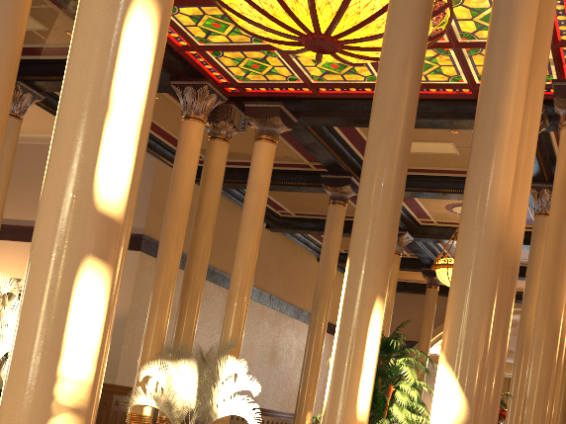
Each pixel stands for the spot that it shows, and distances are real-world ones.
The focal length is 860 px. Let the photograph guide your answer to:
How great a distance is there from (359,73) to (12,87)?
221 inches

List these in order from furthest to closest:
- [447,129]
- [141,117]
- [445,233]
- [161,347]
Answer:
[445,233] → [447,129] → [161,347] → [141,117]

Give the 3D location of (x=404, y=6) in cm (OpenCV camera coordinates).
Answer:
(92, -156, 689)

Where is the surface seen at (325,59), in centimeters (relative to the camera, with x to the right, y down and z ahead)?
(53, -189, 1131)

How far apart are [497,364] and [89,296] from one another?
14.1 feet

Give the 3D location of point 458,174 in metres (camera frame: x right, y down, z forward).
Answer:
(3.34, -0.71, 16.45)

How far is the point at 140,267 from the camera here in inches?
684

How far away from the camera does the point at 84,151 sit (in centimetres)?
331

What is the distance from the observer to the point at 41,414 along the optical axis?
309 cm

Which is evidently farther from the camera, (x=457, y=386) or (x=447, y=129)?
(x=447, y=129)

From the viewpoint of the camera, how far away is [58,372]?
10.3 ft

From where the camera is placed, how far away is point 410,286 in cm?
2828

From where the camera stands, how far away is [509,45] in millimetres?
6457

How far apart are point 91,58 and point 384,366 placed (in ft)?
13.3

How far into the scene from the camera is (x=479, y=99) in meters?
6.51

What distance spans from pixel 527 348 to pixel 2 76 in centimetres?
980

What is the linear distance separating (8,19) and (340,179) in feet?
29.4

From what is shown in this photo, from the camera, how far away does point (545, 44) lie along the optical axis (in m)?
7.31

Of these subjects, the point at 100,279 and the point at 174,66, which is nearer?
the point at 100,279

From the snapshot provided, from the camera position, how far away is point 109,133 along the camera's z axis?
3.35 meters

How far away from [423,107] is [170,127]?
5.45 m

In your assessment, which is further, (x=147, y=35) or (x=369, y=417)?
(x=369, y=417)

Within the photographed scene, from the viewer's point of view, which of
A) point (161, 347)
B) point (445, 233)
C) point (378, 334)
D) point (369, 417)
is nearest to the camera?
point (378, 334)
